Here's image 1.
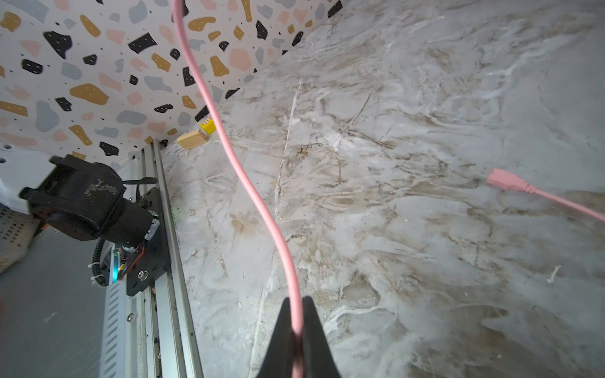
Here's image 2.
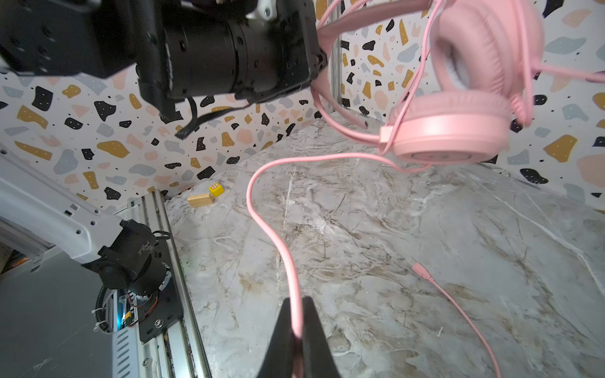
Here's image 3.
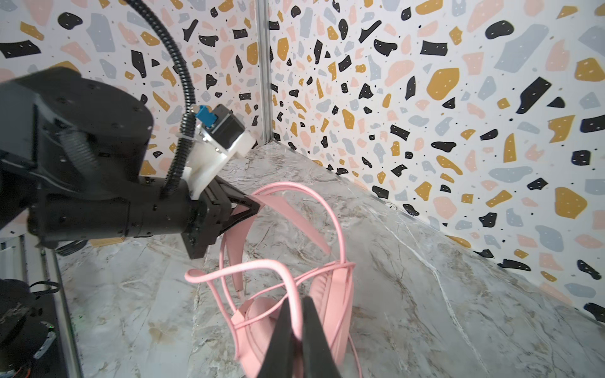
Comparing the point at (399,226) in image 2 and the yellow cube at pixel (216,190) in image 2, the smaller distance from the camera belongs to the point at (399,226) in image 2.
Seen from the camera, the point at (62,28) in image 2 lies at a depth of 11 centimeters.
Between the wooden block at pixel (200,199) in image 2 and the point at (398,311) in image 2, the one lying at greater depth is the wooden block at pixel (200,199) in image 2.
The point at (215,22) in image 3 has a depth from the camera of 63 centimeters.
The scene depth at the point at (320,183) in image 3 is 71 centimeters.
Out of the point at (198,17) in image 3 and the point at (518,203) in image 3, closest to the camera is the point at (518,203) in image 3.
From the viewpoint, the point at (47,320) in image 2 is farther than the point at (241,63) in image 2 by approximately 25 centimeters.
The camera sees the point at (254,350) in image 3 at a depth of 23 centimeters.
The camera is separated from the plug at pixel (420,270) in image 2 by 38 centimeters.
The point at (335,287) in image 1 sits 22 centimeters from the camera.
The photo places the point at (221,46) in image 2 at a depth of 15 centimeters.
